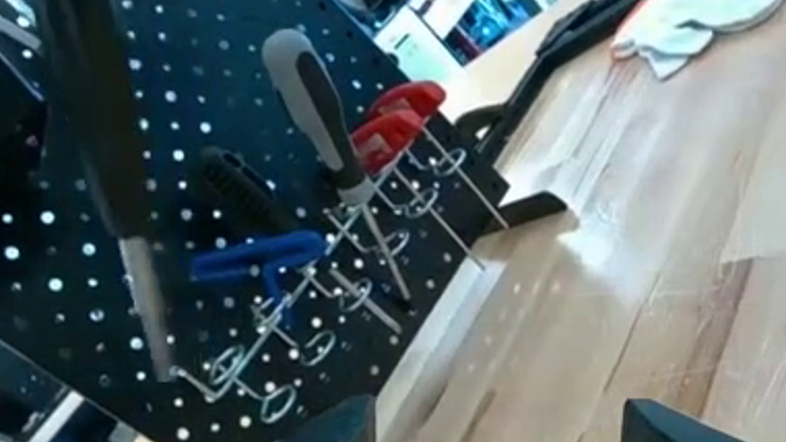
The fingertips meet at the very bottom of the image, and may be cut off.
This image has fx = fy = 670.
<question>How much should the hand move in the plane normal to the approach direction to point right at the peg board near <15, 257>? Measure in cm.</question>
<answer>To line the gripper up with the peg board near <15, 257> in its own frame, it should move 22.9 centimetres to the left and 3.4 centimetres down.</answer>
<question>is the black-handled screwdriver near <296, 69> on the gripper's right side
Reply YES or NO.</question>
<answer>NO</answer>
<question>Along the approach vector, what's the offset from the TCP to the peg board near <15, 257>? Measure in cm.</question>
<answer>23.4 centimetres.</answer>
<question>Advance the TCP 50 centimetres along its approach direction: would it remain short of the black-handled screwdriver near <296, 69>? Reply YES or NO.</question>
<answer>NO</answer>
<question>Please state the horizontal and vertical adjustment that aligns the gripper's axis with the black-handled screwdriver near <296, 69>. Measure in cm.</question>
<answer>Go 9.0 centimetres to the left and 5.6 centimetres up.</answer>
